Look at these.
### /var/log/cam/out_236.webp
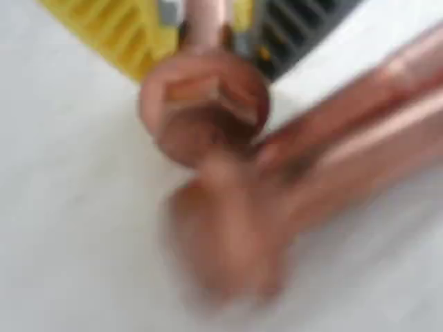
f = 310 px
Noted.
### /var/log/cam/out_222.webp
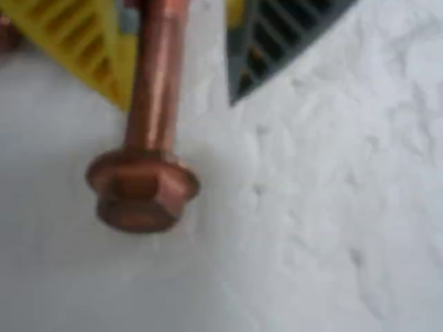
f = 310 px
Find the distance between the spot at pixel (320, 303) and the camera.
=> About 15.3 cm.
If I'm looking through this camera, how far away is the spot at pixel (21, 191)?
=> About 13.2 cm.
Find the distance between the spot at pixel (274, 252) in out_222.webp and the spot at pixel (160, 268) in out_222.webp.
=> About 5.2 cm.
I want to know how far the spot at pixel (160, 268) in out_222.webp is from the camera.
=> About 14.4 cm.
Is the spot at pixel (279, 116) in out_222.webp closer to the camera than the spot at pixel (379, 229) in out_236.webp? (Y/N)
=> Y.
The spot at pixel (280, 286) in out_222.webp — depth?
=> About 15.0 cm.
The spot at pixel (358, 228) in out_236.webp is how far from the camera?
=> About 14.3 cm.
